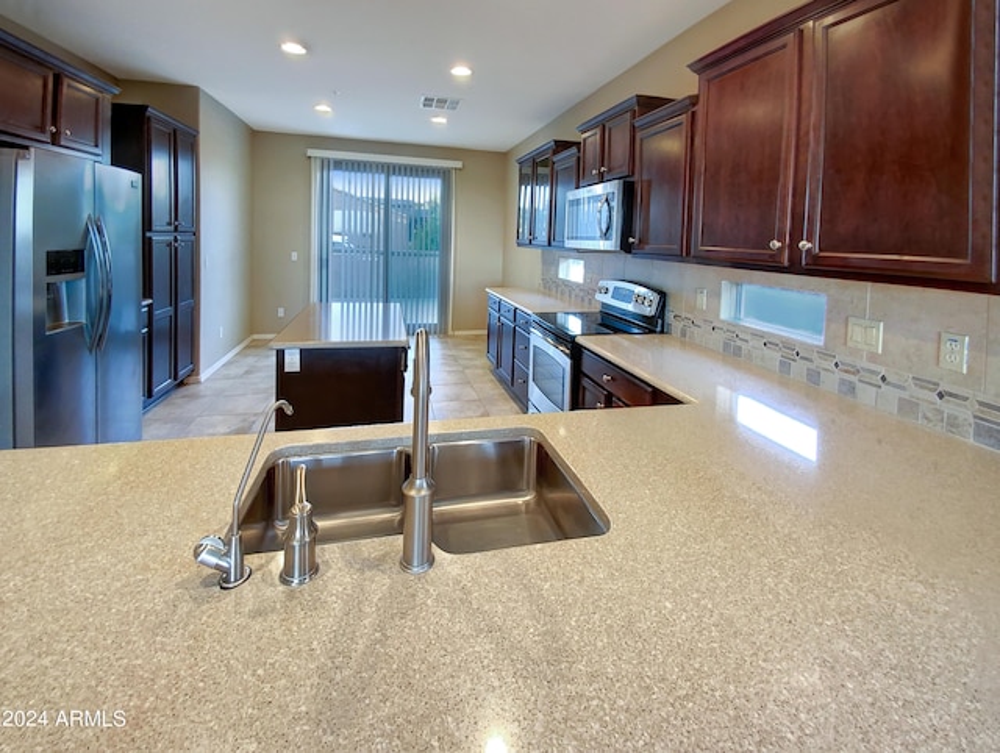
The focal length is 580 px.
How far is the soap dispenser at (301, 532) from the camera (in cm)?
84.4
